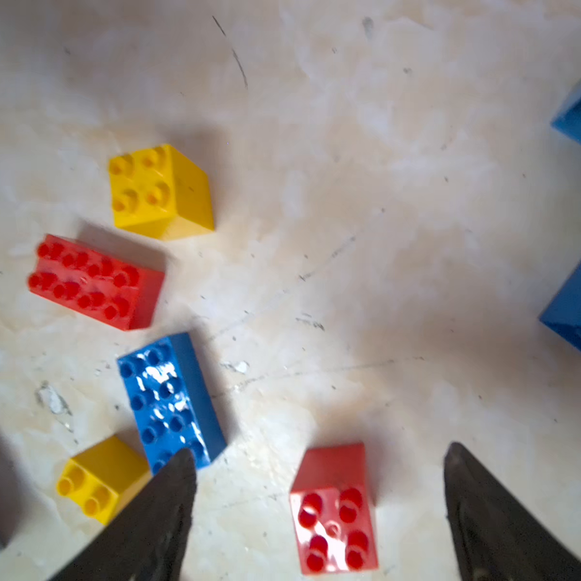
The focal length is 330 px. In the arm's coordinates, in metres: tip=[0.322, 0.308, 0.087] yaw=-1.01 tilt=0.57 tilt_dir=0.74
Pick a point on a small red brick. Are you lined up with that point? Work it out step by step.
Small red brick: pixel (331, 509)
Going straight down, the gripper lands at: (331, 404)
Offset right in the image ~ 0.003 m
Offset up in the image ~ -0.029 m
Image right, in the arm's axes = (cos(yaw), sin(yaw)) = (cos(-1.01), sin(-1.01)) = (0.532, -0.847)
Image up, in the arm's axes = (-sin(yaw), cos(yaw)) = (0.847, 0.532)
Move = offset right * image right + offset up * image up = 0.003 * (0.532, -0.847) + (-0.029) * (0.847, 0.532) = (-0.023, -0.018) m
Target = tip + move = (0.322, 0.308) + (-0.023, -0.018) = (0.299, 0.290) m
Length of the move = sqrt((-0.023)**2 + (-0.018)**2) = 0.029 m
Lined up (within 0.02 m)? 0.029 >= 0.02, so no
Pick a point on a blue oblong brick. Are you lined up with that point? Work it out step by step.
Blue oblong brick: pixel (170, 398)
Going straight down, the gripper lands at: (331, 404)
Offset right in the image ~ -0.077 m
Offset up in the image ~ 0.005 m
Image right, in the arm's axes = (cos(yaw), sin(yaw)) = (cos(-1.01), sin(-1.01)) = (0.532, -0.847)
Image up, in the arm's axes = (-sin(yaw), cos(yaw)) = (0.847, 0.532)
Move = offset right * image right + offset up * image up = -0.077 * (0.532, -0.847) + 0.005 * (0.847, 0.532) = (-0.037, 0.068) m
Target = tip + move = (0.322, 0.308) + (-0.037, 0.068) = (0.285, 0.376) m
Length of the move = sqrt((-0.037)**2 + 0.068**2) = 0.077 m
Lined up (within 0.02 m)? 0.077 >= 0.02, so no
